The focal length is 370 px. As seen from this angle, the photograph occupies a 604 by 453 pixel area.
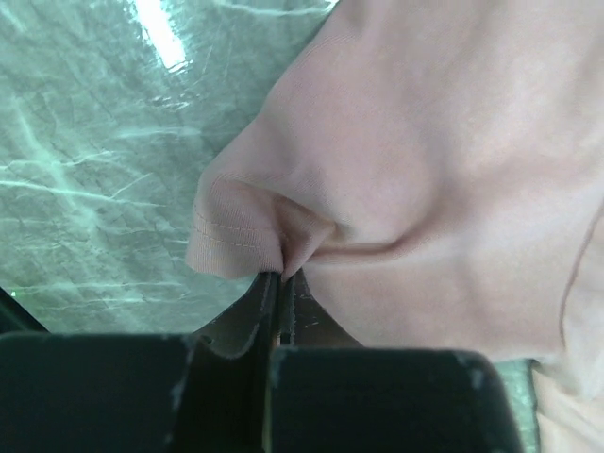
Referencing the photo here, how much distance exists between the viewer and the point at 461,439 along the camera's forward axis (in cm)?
2.9

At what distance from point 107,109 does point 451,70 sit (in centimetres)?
11.2

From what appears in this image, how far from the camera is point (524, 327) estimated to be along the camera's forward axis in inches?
7.35

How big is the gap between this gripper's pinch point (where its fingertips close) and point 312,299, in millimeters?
45

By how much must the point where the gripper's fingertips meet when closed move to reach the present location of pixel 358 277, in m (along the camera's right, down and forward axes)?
(0.031, 0.004, 0.012)

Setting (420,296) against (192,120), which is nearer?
(192,120)

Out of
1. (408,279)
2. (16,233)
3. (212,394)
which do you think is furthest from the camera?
(408,279)

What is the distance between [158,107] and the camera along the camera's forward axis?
0.118m

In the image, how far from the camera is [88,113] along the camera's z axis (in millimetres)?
117

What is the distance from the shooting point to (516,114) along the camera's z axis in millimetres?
129

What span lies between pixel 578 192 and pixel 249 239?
0.132 m

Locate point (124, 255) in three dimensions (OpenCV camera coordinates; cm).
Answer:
(-7.0, 1.0, 14.6)

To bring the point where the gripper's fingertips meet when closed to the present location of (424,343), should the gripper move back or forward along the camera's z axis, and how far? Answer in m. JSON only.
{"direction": "forward", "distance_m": 0.037}

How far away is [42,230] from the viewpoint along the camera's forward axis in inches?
5.37

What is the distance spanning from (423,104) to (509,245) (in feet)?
0.255

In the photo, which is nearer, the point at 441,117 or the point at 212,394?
the point at 212,394

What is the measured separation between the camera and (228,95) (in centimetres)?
11.8

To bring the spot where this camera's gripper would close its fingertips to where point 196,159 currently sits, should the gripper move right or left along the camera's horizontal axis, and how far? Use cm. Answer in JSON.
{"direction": "left", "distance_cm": 3.0}

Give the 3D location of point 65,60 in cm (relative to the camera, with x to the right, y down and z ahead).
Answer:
(-7.0, -5.0, 10.9)

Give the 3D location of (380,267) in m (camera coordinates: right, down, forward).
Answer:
(0.034, 0.017, 0.159)

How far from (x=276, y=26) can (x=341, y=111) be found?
0.107ft

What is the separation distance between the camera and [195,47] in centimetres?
11.0

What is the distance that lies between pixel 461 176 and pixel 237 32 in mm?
94

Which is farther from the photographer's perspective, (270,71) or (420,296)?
(420,296)

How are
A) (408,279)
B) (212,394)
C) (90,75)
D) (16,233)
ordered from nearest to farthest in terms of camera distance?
1. (212,394)
2. (90,75)
3. (16,233)
4. (408,279)

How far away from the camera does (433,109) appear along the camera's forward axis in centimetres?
12.6

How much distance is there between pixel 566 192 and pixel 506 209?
0.025m
